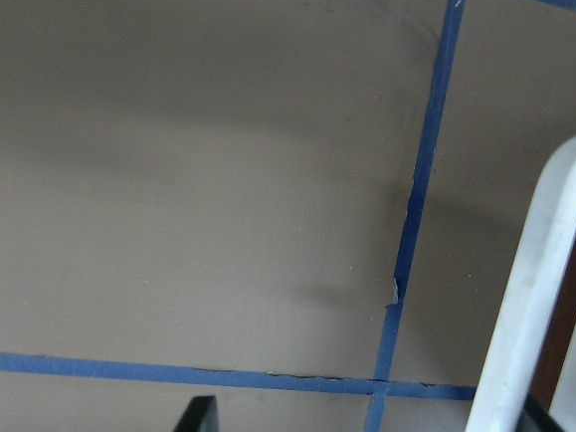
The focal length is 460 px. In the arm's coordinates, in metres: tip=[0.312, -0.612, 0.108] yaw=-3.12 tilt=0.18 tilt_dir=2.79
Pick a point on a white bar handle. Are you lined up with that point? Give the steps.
White bar handle: at (541, 292)
Spot straight below the gripper: (310, 306)
Error right in the picture ≈ 0.051 m
Error up in the picture ≈ 0.044 m
Picture right, in the arm's axes = (cos(yaw), sin(yaw)) = (cos(-3.12), sin(-3.12)) = (-1.000, -0.022)
Picture up, in the arm's axes = (-sin(yaw), cos(yaw)) = (0.022, -1.000)
Move = error right × picture right + error up × picture up = 0.051 × (-1.000, -0.022) + 0.044 × (0.022, -1.000) = (-0.050, -0.045) m
Goal = tip + move = (0.312, -0.612) + (-0.050, -0.045) = (0.262, -0.657) m
Distance to move = √((-0.050)² + (-0.045)²) = 0.067 m
Lined up (within 0.02 m)? 0.067 ≥ 0.02, so no
